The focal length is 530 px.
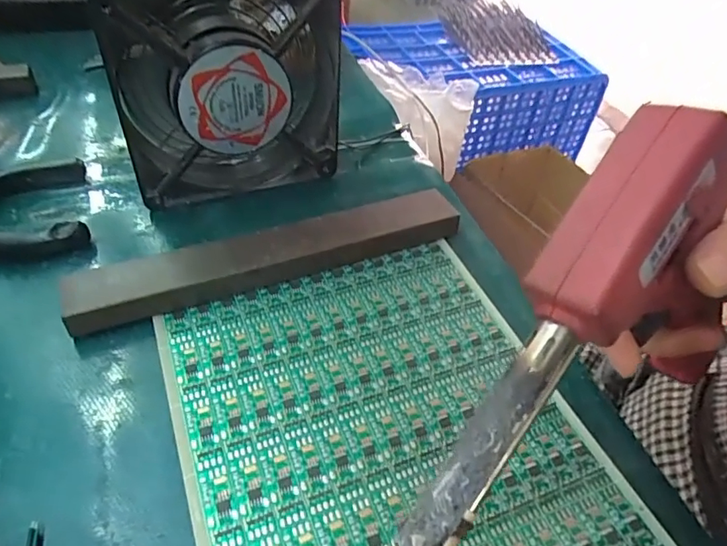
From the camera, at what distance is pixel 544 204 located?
1.250 meters

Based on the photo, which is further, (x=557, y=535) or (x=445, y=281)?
(x=445, y=281)

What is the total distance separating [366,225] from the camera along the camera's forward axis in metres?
0.293

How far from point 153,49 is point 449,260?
186 millimetres

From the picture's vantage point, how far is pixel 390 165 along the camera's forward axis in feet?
1.179

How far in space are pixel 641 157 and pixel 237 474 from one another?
185 millimetres

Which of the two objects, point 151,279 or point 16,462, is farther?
point 151,279

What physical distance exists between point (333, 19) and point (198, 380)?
0.626ft

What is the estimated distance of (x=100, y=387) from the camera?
9.13 inches

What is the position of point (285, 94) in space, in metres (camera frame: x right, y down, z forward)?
(-0.043, -0.099, 0.292)

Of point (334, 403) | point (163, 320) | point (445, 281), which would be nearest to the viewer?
point (334, 403)

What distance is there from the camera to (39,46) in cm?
43.9

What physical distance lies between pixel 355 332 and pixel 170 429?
94 millimetres

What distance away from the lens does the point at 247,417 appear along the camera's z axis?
0.745ft

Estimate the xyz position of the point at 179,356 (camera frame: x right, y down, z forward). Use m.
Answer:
(-0.086, 0.039, 0.245)

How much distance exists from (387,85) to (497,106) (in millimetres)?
531

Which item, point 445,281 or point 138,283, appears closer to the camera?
point 138,283

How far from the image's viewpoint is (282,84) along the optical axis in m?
0.288

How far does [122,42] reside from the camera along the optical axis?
0.811 ft

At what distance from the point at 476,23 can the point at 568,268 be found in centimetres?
133.3

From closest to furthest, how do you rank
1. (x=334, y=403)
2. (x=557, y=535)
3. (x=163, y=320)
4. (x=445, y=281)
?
(x=557, y=535), (x=334, y=403), (x=163, y=320), (x=445, y=281)

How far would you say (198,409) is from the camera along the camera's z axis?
22.7 cm

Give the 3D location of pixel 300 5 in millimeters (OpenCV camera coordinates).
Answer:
(-32, -136, 270)
